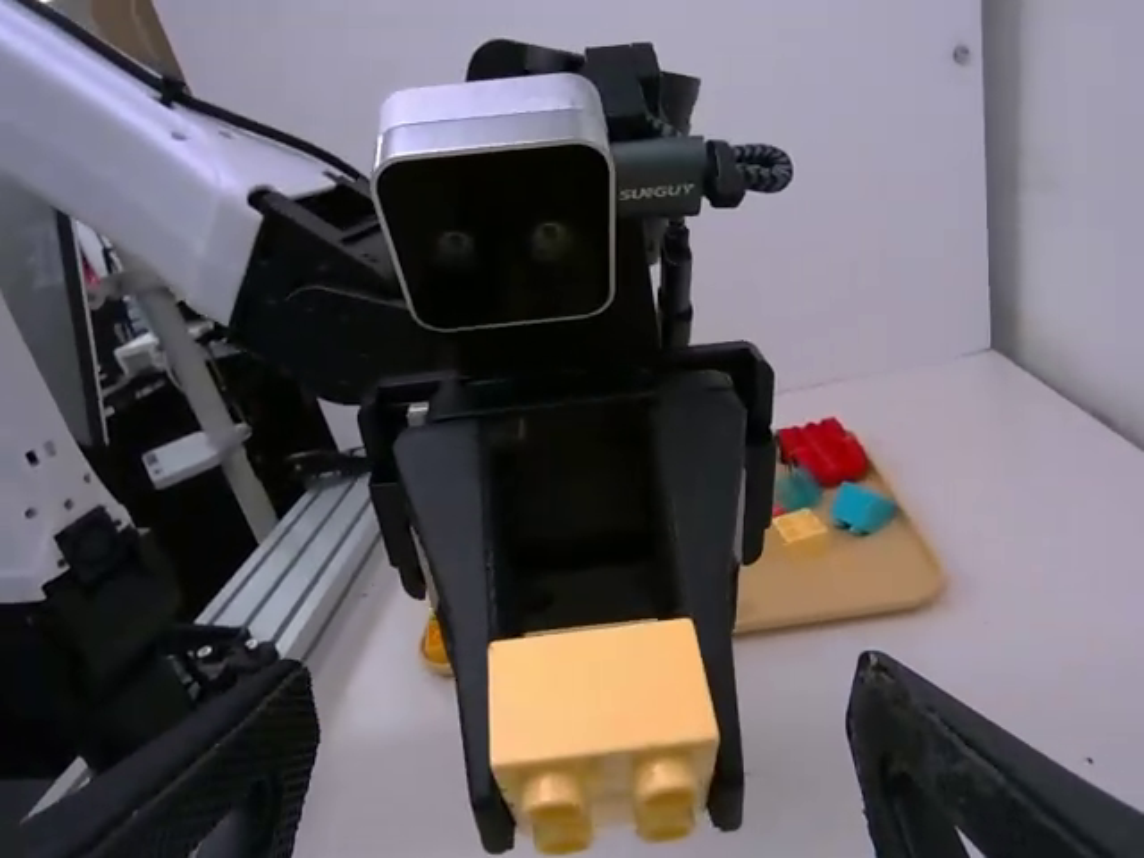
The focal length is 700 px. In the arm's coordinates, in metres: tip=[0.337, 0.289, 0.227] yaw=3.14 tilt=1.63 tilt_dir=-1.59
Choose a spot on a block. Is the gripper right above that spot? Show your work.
Block: pixel (603, 717)
Where the gripper would land: (587, 720)
Gap right in the image ≈ 0.002 m
Gap up in the image ≈ 0.000 m
Image right, in the arm's axes = (cos(yaw), sin(yaw)) = (cos(3.14), sin(3.14)) = (-1.000, 0.002)
Image up, in the arm's axes = (-sin(yaw), cos(yaw)) = (-0.002, -1.000)
Move = gap right × image right + gap up × image up = 0.002 × (-1.000, 0.002) + 0.000 × (-0.002, -1.000) = (-0.002, 0.000) m
Target = tip + move = (0.337, 0.289) + (-0.002, 0.000) = (0.335, 0.289) m
Length of the move = √((-0.002)² + 0.000²) = 0.002 m
Lined up (within 0.02 m)? 0.002 < 0.02, so yes
